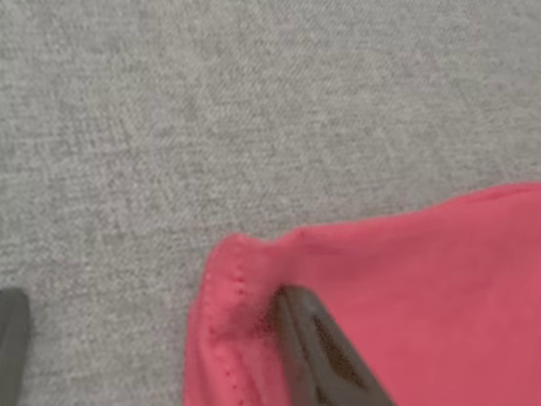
**Question:** Can you tell how far the surface at column 392, row 145 is from the camera, in millimetres?
**Answer:** 145 mm

**Question:** Can you tell how far the surface at column 204, row 316 is from the camera, in millimetres?
**Answer:** 104 mm

**Question:** Can you tell how far the surface at column 255, row 104 is from the camera, in millimetres?
**Answer:** 134 mm

**Question:** Can you tell how far the surface at column 332, row 70 is from the camera, in millimetres?
**Answer:** 148 mm

**Question:** Can you tell how far the surface at column 311, row 142 is from the camera, in millimetres?
**Answer:** 135 mm

**Question:** Can you tell how far the surface at column 454, row 267 is from the camera, in millimetres?
**Answer:** 134 mm

